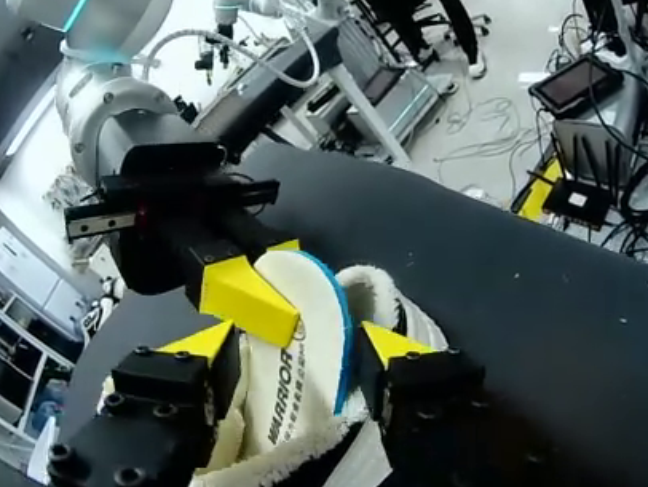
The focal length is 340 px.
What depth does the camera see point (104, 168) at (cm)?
It's roughly 18.3 cm from the lens.
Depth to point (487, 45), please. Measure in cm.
Maybe 174.8 cm.
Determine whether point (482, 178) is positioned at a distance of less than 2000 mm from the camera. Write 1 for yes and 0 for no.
1
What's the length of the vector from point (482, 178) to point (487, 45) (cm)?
Straight line: 123.4 cm.
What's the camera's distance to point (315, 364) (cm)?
About 11.4 cm.
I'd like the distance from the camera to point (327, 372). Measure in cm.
Approximately 10.9 cm.
